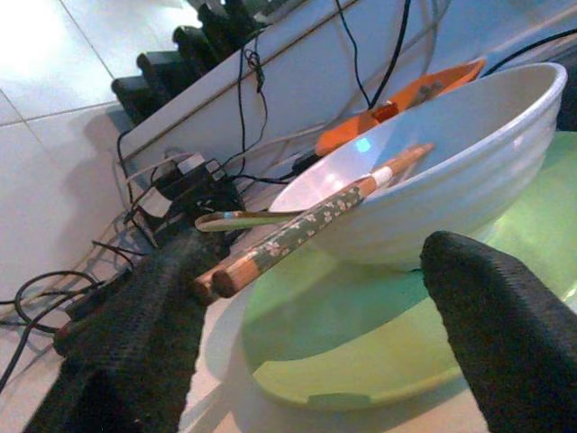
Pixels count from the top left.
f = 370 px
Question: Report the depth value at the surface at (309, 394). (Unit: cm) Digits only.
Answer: 15.6

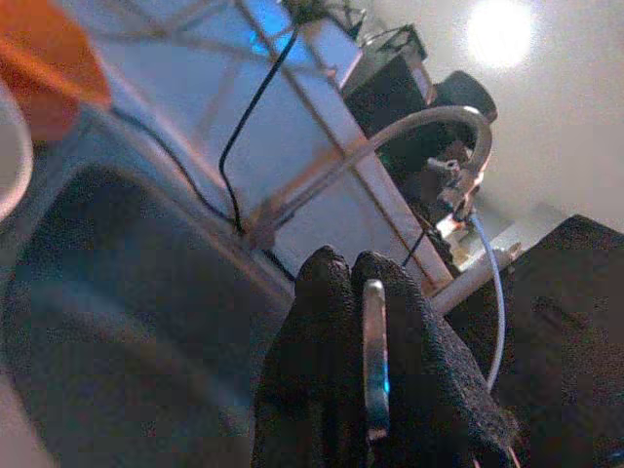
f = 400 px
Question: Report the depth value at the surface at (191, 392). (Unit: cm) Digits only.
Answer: 51.8

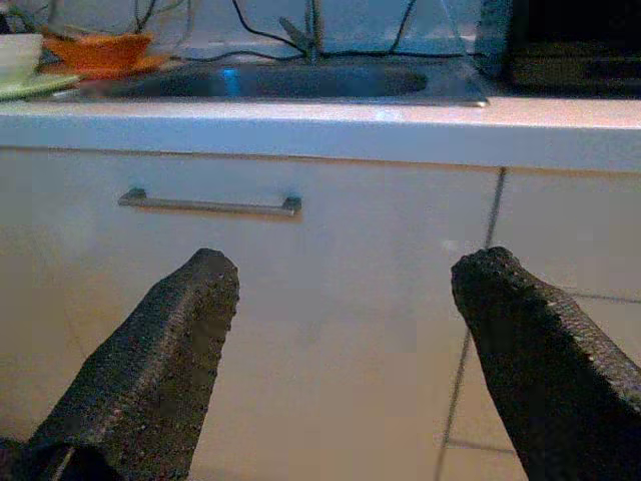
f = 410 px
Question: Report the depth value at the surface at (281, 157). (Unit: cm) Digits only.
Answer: 38.8

